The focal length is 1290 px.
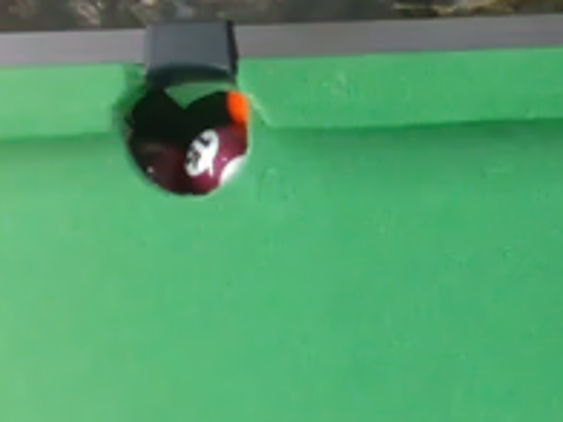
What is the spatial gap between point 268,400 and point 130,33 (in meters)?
0.11

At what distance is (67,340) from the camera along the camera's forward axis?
1.232 feet

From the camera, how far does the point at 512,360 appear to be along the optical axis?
36.4 centimetres

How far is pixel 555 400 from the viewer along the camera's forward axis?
362 mm

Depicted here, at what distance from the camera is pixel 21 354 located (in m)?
0.38

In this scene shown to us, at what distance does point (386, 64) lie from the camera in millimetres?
348

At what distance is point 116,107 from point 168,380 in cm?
7.8

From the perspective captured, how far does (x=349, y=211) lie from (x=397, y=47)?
0.05 m

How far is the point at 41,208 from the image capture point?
0.38 meters

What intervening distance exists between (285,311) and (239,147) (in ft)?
0.17

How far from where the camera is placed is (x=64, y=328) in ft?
1.23

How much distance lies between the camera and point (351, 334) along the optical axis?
36.8cm

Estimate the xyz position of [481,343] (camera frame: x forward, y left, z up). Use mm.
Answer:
(365, -57, -38)

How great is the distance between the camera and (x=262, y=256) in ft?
1.22

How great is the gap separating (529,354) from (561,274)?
0.03m

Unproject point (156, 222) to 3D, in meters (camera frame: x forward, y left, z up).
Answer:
(0.373, 0.035, -0.003)

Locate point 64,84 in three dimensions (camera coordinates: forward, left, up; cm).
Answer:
(35.7, 5.8, 3.4)
